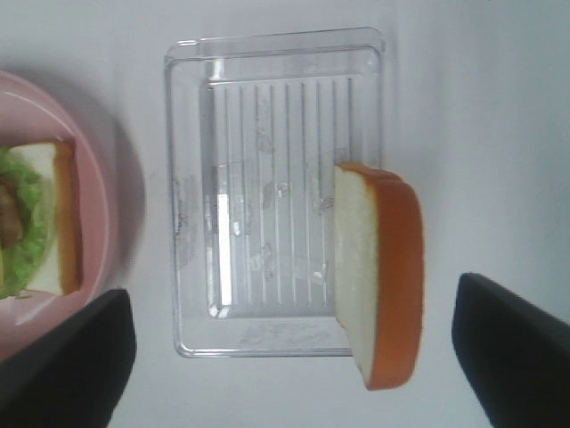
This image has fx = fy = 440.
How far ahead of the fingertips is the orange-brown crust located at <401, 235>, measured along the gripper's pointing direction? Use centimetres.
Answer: 7 centimeters.
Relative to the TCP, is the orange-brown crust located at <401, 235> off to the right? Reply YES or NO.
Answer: YES
